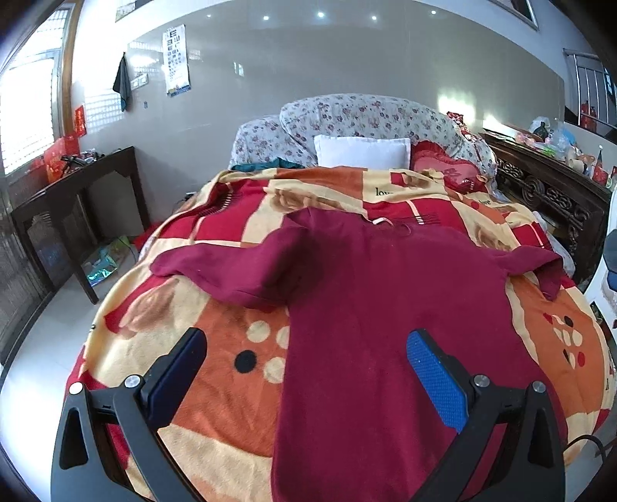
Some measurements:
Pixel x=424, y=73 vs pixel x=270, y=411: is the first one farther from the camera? yes
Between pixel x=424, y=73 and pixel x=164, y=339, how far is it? 162.3 cm
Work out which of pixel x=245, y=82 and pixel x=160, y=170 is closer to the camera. pixel x=245, y=82
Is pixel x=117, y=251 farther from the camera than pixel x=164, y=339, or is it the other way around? pixel x=117, y=251
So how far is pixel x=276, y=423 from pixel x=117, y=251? 177.6 cm
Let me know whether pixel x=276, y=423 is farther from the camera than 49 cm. no
